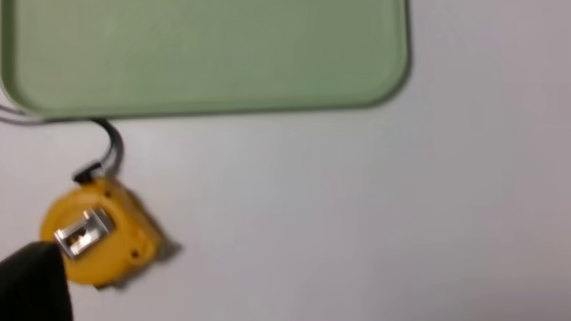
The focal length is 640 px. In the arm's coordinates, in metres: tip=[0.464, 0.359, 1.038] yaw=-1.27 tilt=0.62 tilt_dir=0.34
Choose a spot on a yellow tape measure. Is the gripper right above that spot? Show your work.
Yellow tape measure: at (98, 235)
Where the gripper would land: (325, 271)
Offset right in the picture ≈ -0.137 m
Offset up in the picture ≈ 0.024 m
Picture right, in the arm's axes = (cos(yaw), sin(yaw)) = (cos(-1.27), sin(-1.27)) = (0.296, -0.955)
Picture up, in the arm's axes = (-sin(yaw), cos(yaw)) = (0.955, 0.296)
Move = offset right × picture right + offset up × picture up = -0.137 × (0.296, -0.955) + 0.024 × (0.955, 0.296) = (-0.018, 0.138) m
Target = tip + move = (0.464, 0.359) + (-0.018, 0.138) = (0.446, 0.497) m
Length of the move = √((-0.018)² + 0.138²) = 0.139 m
Lined up (within 0.02 m)? 0.139 ≥ 0.02, so no
